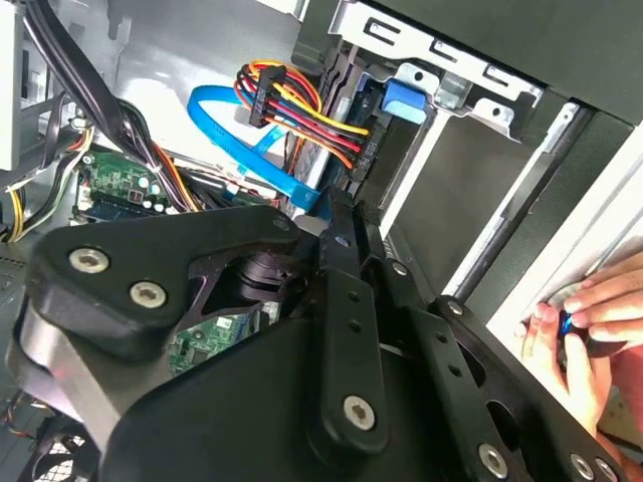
distance from camera to pixel (57,201), in cm?
Answer:
31.0 cm
Please tell me the depth of pixel (390,218) as seen from the camera. (Unit: cm)
Answer:
18.4 cm
Is it the case that pixel (515,398) is closer to the camera than pixel (545,343)?
Answer:
yes
